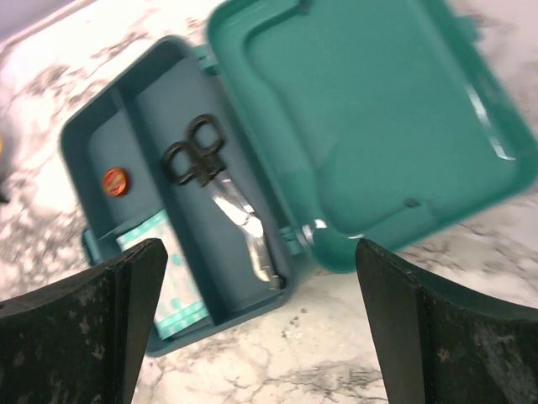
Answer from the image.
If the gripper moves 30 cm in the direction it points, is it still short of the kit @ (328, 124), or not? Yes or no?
no

